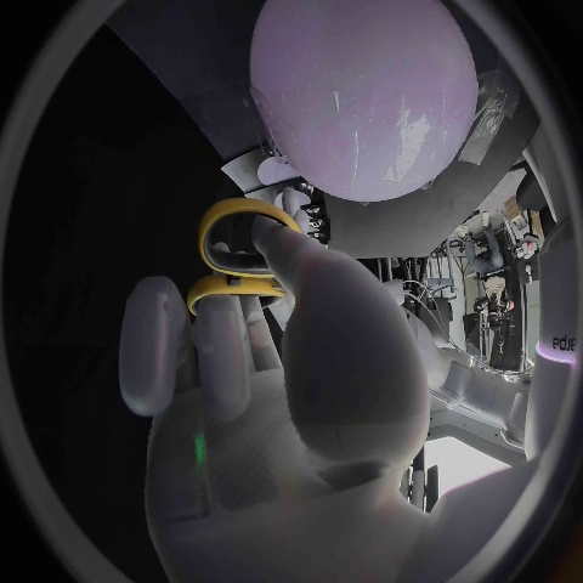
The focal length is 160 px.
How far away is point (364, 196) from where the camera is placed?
11.2 cm

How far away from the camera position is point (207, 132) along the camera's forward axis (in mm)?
201

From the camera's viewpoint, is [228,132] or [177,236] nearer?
[228,132]

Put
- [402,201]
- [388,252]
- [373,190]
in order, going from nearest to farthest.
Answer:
[373,190] < [402,201] < [388,252]

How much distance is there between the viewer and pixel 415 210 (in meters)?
0.331

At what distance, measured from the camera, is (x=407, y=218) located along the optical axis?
0.363 meters

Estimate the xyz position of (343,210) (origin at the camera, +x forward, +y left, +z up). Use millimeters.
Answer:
(382, -142, 162)

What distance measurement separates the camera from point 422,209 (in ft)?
1.052

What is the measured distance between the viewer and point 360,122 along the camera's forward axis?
0.202 feet

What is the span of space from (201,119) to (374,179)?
10.14 inches

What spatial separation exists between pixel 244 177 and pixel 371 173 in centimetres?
28.4

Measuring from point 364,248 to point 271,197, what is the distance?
0.383m

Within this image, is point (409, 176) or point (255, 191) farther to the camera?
point (255, 191)

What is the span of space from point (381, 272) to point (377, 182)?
1.644 meters

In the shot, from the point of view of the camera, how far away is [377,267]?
4.909 ft

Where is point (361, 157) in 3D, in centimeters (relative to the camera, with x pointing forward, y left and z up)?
(7.9, -4.4, 6.3)

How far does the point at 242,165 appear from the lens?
270 millimetres
